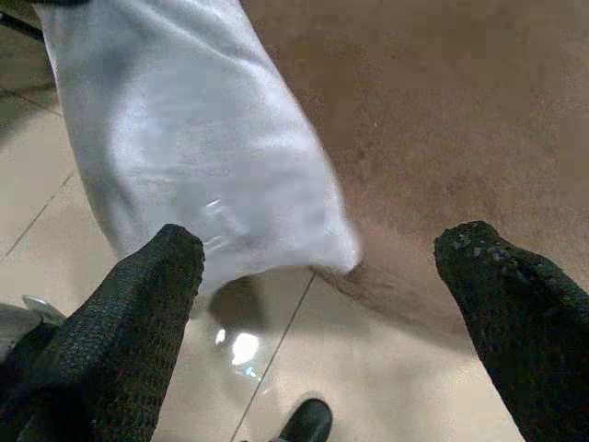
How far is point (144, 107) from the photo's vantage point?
18.8cm

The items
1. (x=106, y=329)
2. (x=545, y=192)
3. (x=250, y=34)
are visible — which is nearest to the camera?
(x=106, y=329)

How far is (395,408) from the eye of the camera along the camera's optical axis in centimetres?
58.1

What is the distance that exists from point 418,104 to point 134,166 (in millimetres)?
279

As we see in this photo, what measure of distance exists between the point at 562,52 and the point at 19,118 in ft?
3.403

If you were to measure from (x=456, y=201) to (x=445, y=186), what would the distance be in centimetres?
1.7

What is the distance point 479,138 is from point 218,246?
28.2cm

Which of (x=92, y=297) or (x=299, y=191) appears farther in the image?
(x=299, y=191)

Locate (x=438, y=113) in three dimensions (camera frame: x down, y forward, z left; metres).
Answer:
(-0.102, 0.359, -0.140)

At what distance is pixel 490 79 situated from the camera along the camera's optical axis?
37.0 centimetres

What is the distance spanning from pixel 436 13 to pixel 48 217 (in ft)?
2.592

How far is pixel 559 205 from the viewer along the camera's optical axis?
336 mm

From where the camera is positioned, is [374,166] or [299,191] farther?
[374,166]

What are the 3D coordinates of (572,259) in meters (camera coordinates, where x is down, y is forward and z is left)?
(0.035, 0.328, -0.247)

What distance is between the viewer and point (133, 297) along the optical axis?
0.067 metres

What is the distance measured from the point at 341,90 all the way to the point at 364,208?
12.2cm

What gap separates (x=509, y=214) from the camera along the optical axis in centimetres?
33.7

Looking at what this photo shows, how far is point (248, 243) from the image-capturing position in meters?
0.196

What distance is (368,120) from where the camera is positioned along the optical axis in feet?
1.184

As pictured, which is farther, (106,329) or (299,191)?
(299,191)

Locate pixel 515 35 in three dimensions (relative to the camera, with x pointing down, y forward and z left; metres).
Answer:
(-0.194, 0.390, -0.234)

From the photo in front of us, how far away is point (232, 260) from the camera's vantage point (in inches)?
7.82

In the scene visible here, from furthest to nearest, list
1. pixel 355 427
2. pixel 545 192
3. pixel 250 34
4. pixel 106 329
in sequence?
pixel 355 427 > pixel 545 192 > pixel 250 34 > pixel 106 329
